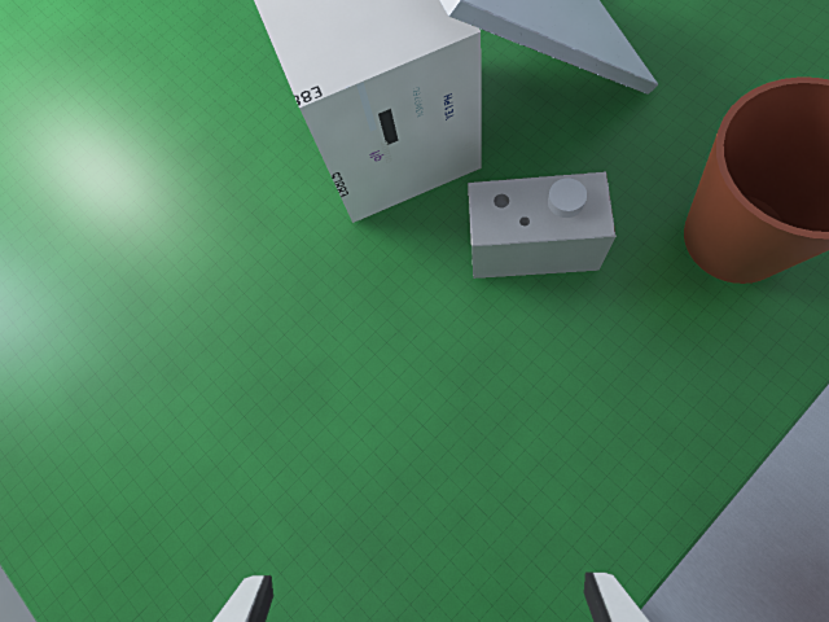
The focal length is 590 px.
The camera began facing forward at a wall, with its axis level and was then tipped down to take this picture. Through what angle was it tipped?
about 71°
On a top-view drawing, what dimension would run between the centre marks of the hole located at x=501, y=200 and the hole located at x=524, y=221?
about 1.6cm
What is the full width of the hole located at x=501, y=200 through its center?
about 0.8cm
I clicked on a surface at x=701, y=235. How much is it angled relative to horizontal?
about 82°
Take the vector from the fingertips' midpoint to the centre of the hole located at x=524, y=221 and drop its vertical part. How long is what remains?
about 15.0cm
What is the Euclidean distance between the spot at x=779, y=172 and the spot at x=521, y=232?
about 13.5cm
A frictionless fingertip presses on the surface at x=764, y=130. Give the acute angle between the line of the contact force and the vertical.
about 82°
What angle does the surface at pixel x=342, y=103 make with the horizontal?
about 90°
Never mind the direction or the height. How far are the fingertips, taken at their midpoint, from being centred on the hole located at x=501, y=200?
about 15.9cm
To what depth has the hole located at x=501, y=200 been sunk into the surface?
about 0.6cm
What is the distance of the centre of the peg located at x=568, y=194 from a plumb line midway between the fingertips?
about 16.5cm
